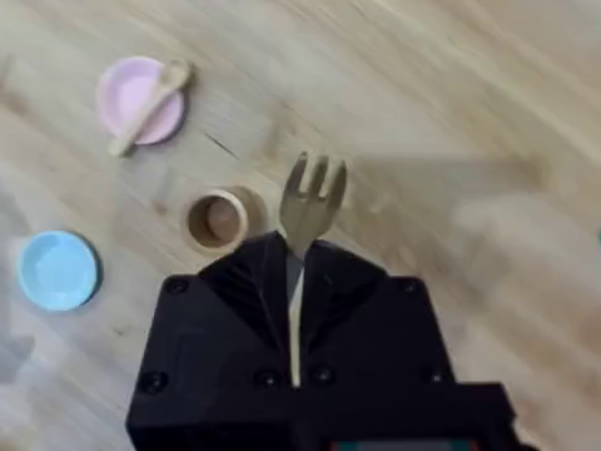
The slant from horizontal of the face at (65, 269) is 1°.
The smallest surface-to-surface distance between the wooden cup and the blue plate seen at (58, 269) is 111 mm.
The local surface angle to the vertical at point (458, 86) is 90°.
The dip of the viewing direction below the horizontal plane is 84°.
